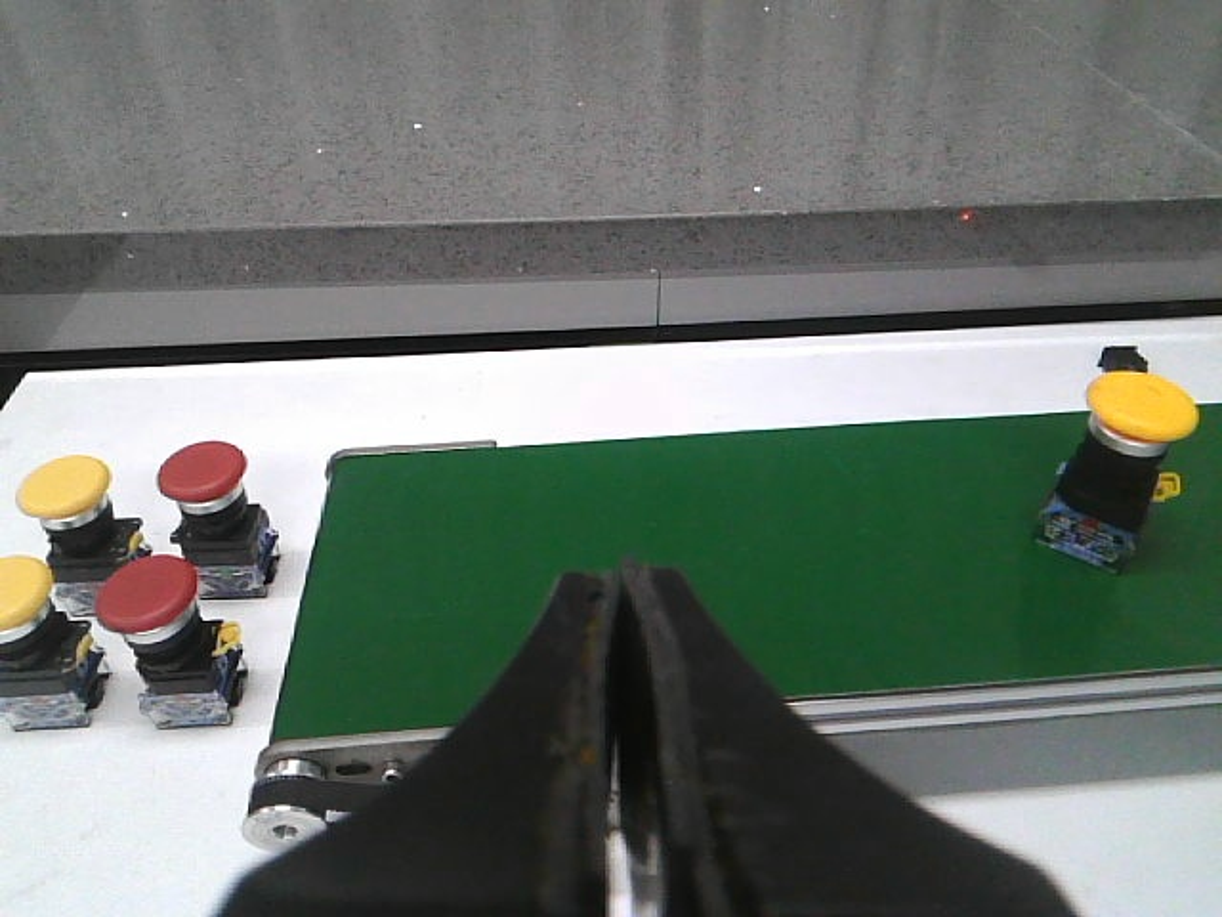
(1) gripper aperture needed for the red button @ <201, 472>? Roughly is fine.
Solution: 4cm
